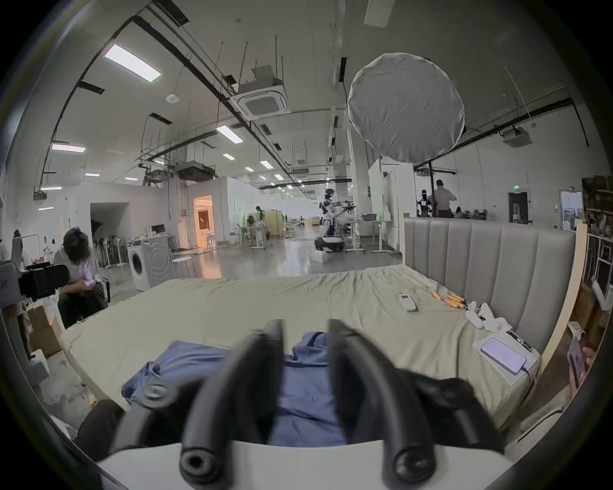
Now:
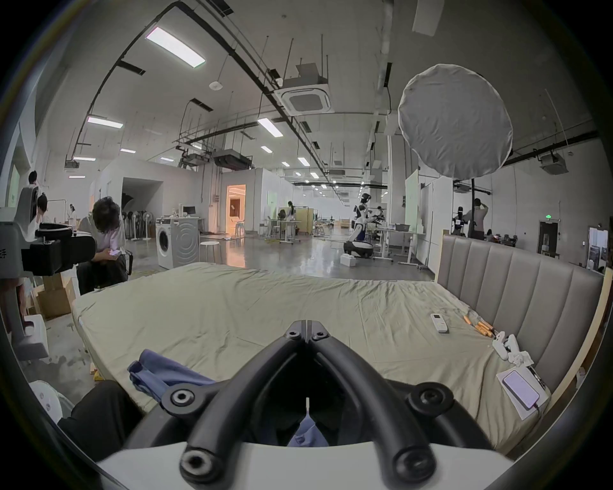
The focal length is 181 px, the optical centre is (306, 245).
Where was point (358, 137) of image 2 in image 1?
[318, 134]
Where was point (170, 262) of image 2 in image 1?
[146, 284]
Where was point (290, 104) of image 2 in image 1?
[246, 109]
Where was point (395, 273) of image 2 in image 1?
[368, 262]
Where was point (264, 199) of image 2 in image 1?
[231, 207]
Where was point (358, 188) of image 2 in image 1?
[323, 185]
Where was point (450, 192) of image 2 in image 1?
[411, 177]
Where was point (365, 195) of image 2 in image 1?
[328, 191]
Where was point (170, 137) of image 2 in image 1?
[132, 155]
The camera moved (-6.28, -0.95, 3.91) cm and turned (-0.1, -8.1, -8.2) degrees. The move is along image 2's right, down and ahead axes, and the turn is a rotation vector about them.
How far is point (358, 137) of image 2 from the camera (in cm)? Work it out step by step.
Same point in image 1: (318, 134)
Lens distortion: too large to triangulate
Depth by eye: about 696.0 cm
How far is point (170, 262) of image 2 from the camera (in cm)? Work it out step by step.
Same point in image 1: (146, 284)
Lens distortion: too large to triangulate
Depth by eye: about 232.0 cm
